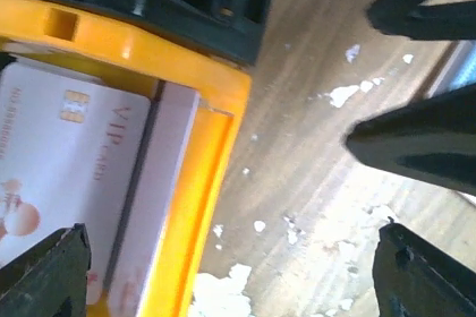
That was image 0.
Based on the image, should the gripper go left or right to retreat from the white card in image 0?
right
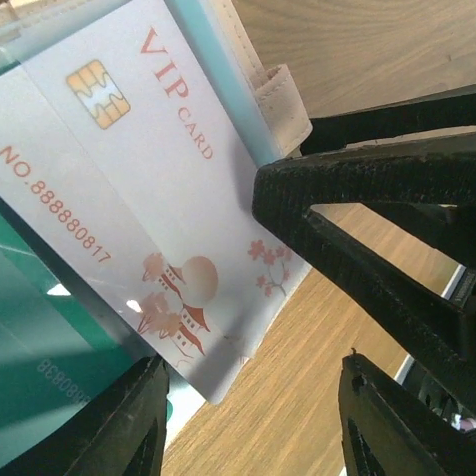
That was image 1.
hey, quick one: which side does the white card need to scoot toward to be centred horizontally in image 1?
right
